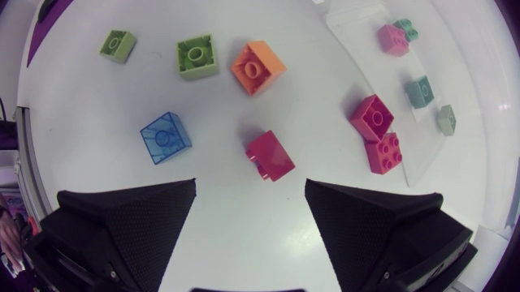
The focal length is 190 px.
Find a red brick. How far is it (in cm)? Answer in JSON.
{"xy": [270, 154], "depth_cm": 12.5}
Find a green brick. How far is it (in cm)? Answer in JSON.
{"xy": [197, 56], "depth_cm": 14.5}
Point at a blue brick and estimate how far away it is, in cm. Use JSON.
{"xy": [166, 137], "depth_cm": 13.4}
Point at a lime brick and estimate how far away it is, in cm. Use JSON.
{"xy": [118, 45], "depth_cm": 13.9}
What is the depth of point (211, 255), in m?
0.152
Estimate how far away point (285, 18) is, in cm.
16.1
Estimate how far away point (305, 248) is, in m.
0.154
